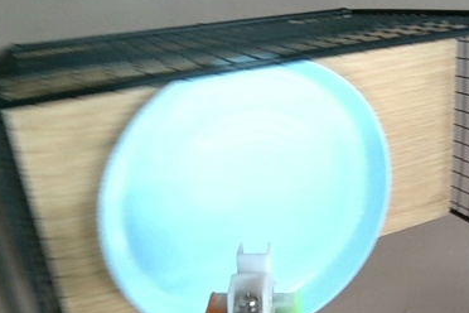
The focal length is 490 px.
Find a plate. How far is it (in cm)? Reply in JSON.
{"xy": [256, 158], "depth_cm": 31.2}
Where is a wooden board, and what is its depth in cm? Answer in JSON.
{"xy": [63, 139], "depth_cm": 26.1}
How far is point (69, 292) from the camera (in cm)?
28.9
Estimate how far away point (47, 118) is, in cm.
25.4
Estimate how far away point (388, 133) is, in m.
0.347
